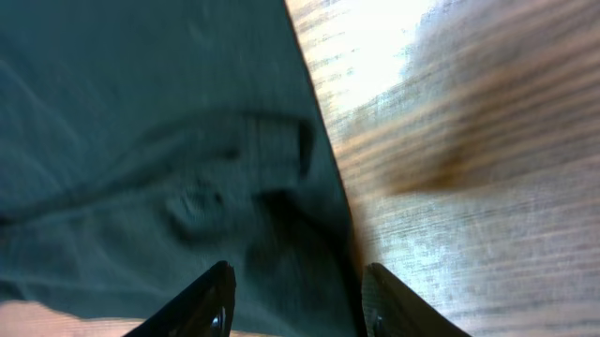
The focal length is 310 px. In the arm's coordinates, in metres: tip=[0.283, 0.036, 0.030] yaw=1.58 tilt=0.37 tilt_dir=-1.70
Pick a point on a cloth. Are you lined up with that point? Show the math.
Cloth: at (170, 177)
Where the gripper would land: (332, 216)
Error right in the picture ≈ -0.087 m
Error up in the picture ≈ 0.004 m
Picture right, in the arm's axes = (cos(yaw), sin(yaw)) = (cos(1.58), sin(1.58)) = (-0.009, 1.000)
Picture up, in the arm's axes = (-sin(yaw), cos(yaw)) = (-1.000, -0.009)
Move = error right × picture right + error up × picture up = -0.087 × (-0.009, 1.000) + 0.004 × (-1.000, -0.009) = (-0.003, -0.087) m
Goal = tip + move = (0.283, 0.036) + (-0.003, -0.087) = (0.280, -0.051) m
Length of the move = √((-0.003)² + (-0.087)²) = 0.087 m
Lined up (within 0.02 m)? 0.087 ≥ 0.02, so no
